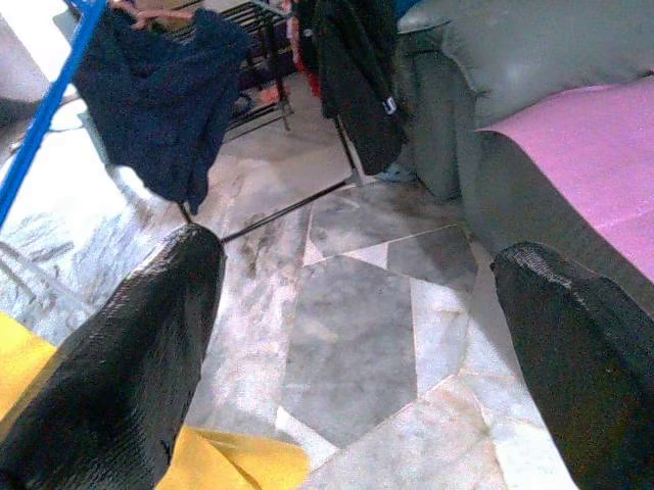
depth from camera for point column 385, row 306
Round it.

102 cm

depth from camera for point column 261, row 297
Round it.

114 cm

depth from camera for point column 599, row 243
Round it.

54 cm

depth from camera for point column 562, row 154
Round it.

61 cm

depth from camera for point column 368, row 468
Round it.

78 cm

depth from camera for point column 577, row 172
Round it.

59 cm

